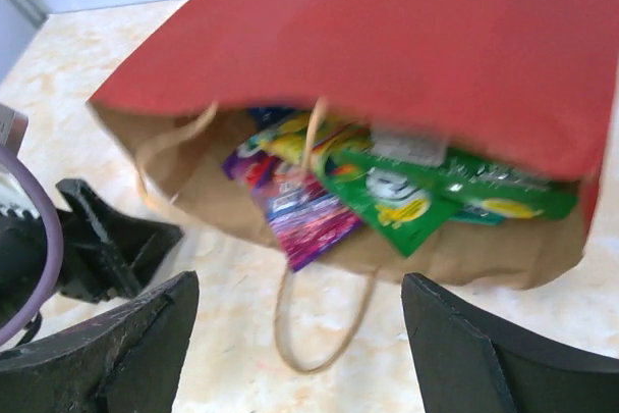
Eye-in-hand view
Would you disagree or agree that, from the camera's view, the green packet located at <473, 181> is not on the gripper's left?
Agree

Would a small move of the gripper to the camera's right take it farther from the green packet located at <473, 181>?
No

